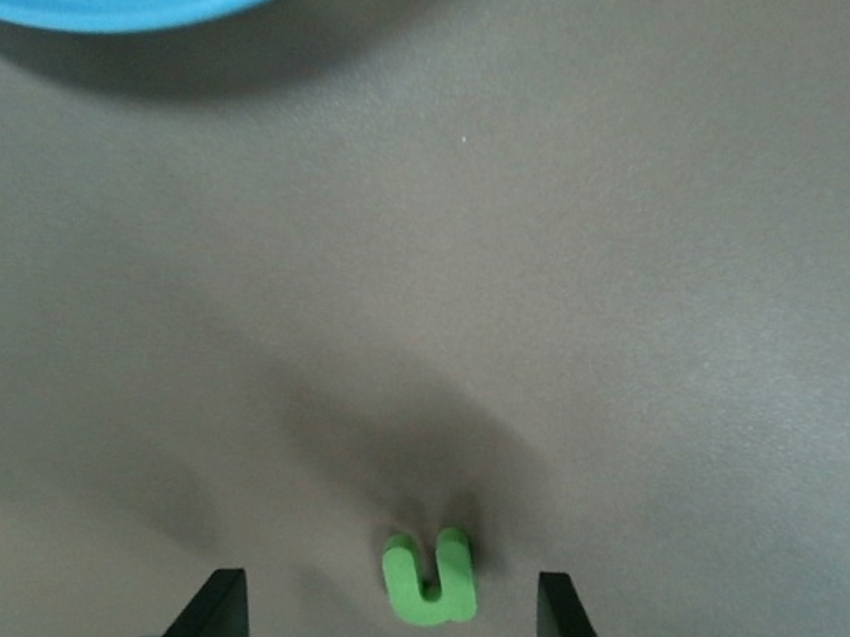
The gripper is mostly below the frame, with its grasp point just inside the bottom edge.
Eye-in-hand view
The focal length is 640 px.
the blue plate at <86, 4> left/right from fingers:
6.0 cm to the left.
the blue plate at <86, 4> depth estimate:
12.9 cm.
